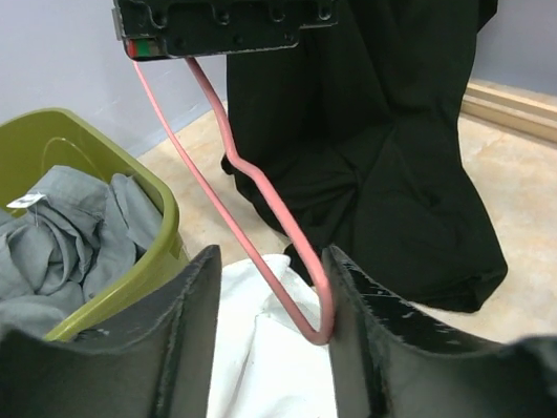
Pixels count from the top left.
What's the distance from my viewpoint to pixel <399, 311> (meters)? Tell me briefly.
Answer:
From the viewpoint of this photo, pixel <399, 311> is 0.087 m away.
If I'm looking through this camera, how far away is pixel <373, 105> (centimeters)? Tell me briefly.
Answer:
The depth of pixel <373, 105> is 48.7 cm.
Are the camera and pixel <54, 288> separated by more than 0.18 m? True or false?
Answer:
True
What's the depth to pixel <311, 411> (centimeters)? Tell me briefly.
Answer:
Pixel <311, 411> appears at a camera distance of 28.5 cm.
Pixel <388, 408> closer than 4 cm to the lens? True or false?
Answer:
False
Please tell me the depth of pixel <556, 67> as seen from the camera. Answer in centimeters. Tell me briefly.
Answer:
Pixel <556, 67> has a depth from the camera of 57.1 cm.
